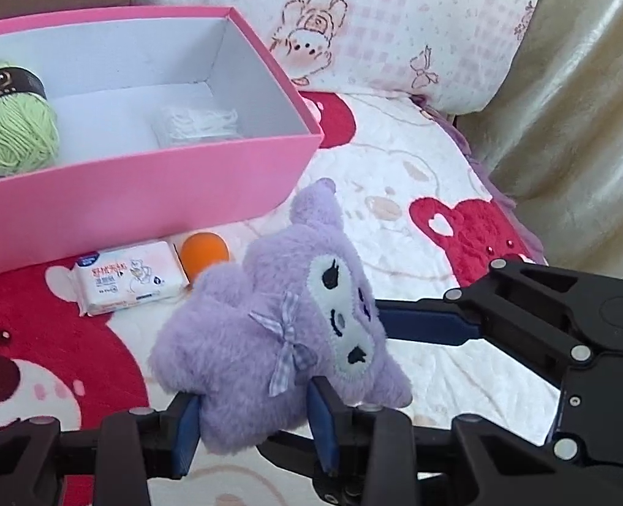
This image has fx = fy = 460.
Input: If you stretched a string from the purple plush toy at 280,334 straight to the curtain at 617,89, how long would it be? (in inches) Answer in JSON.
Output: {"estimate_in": 35.3}
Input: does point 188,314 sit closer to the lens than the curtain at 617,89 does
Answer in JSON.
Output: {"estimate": true}
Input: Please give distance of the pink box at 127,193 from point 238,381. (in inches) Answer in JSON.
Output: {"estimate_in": 8.4}
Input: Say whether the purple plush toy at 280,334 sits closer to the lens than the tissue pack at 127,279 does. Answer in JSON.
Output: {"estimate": true}
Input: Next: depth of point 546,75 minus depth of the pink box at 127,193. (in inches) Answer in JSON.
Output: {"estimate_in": 18.8}
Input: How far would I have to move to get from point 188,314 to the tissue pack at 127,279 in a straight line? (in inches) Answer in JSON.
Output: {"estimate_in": 8.2}
